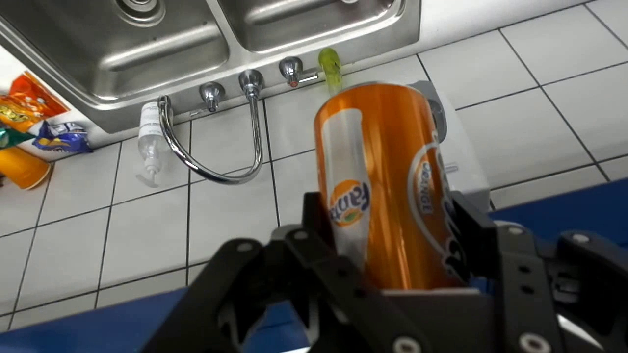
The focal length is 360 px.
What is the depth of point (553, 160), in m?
0.68
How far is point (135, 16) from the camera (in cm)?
84.6
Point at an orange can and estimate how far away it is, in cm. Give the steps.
Location: (382, 182)
Endpoints: (324, 204), (445, 177)
Apparent size = √((445 - 324)² + (204 - 177)²) = 124 px
Real size ≈ 5.0 cm
Depth = focal length × real size / apparent size = 360 × 5.0 / 124 = 14.5 cm
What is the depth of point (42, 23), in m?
0.76
